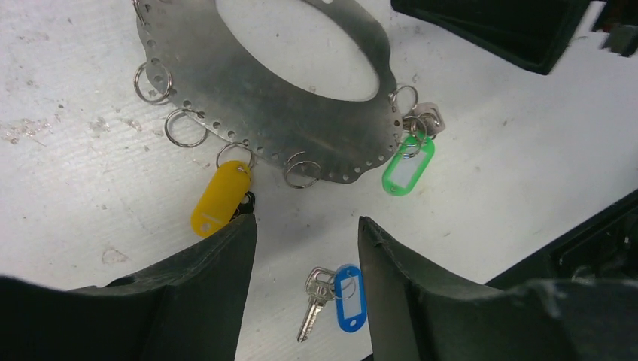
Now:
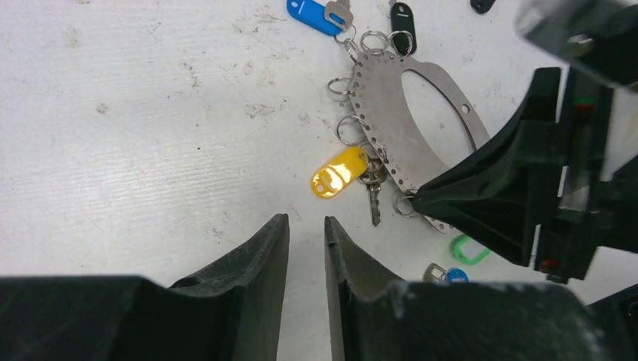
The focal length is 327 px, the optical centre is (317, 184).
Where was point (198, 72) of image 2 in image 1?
out of view
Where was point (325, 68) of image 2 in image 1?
[115, 43]
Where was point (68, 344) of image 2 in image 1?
on the gripper
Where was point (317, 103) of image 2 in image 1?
[114, 98]
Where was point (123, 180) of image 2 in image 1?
out of view
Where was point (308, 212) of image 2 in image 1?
[135, 248]
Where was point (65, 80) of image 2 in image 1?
out of view
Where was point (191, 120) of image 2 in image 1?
out of view
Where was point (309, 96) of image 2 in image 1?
[98, 91]
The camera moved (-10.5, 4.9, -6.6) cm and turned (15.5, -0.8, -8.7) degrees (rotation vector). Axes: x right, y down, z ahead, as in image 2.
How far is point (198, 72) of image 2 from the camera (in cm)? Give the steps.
In image 1: out of view, so can't triangulate
Depth by eye ~ 22.9 cm
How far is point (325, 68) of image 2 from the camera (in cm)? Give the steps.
In image 1: (115, 43)
Lens distortion: small
Corrected for the turn = (115, 43) rotated by (-15.5, 0.8, 8.7) degrees = (153, 114)
Disparity in x = 153 - 325 = -172 px
Pixels from centre = 153 - 317 = -164 px
Depth = (focal length * move right - pixels from centre * move ahead) / disparity = (327 * (-10.5) - (-164) * (-6.6)) / (-172) = (-3433.5 - 1082.4) / (-172) = -4515.9 / (-172) = 26.3 cm
